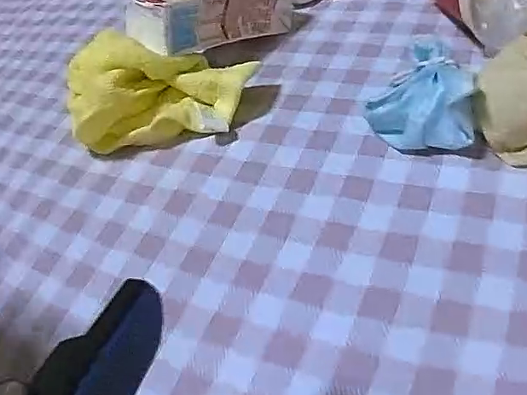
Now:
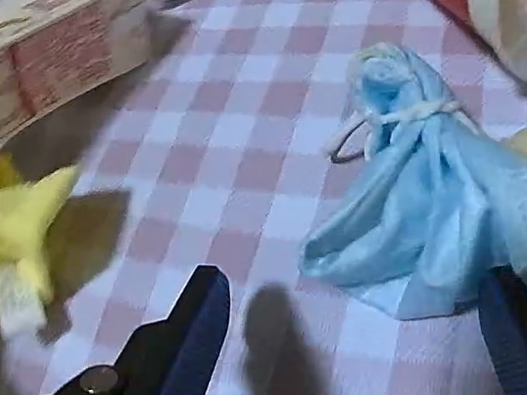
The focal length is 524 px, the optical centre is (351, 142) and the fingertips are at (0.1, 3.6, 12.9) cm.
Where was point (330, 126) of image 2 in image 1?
[395, 62]
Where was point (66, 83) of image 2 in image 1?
[245, 28]
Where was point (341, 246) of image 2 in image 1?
[382, 103]
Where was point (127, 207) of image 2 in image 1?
[279, 91]
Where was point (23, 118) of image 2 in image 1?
[221, 39]
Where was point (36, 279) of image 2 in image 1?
[227, 110]
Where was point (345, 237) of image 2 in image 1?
[386, 101]
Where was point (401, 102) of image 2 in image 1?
[430, 57]
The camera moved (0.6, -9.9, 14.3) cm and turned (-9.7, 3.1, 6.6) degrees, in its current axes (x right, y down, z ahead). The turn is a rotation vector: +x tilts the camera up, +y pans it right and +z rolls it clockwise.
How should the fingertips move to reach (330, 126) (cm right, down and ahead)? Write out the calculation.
In image 1: (395, 62)
Lens distortion: small
Corrected for the turn = (395, 62) rotated by (9.7, -3.1, -6.6) degrees = (353, -35)
Shift in y = -35 - 126 = -161 px
Pixels from centre = -35 - 142 = -177 px
Depth = (focal length · move down - pixels from centre · move ahead) / shift = (524 · (-9.9) - (-177) · 14.3) / (-161) = (-5187.6 - (-2531.1)) / (-161) = -2656.5 / (-161) = 16.5 cm
Right of the camera = (x - centre x) · depth / focal length = (330 - 351) · 16.5 / 524 = -0.7 cm
Down from the camera = (y - centre y) · depth / focal length = (126 - 142) · 16.5 / 524 = -0.5 cm
From the fingertips = (right, down, depth) - fingertips = (-0.7, -0.5, 16.5) - (0.1, 3.6, 12.9) = (-0.8, -4.1, 3.6) cm
Is that point where the fingertips would close? no
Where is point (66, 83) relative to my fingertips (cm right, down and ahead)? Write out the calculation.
In image 1: (245, 28)
Lens distortion: significant, but it mostly cancels in the depth
Corrected for the turn = (245, 28) rotated by (9.7, -3.1, -6.6) degrees = (190, -56)
Shift in y = -56 - 83 = -139 px
Pixels from centre = -56 - 142 = -198 px
Depth = (focal length · move down - pixels from centre · move ahead) / shift = (524 · (-9.9) - (-198) · 14.3) / (-139) = (-5187.6 - (-2831.4)) / (-139) = -2356.2 / (-139) = 17.0 cm
Right of the camera ≈ -10.4 cm
Down from the camera ≈ -2.2 cm
From the fingertips = (right, down, depth) - fingertips = (-10.4, -2.2, 17.0) - (0.1, 3.6, 12.9) = (-10.5, -5.8, 4.1) cm
Is that point where the fingertips would close? no
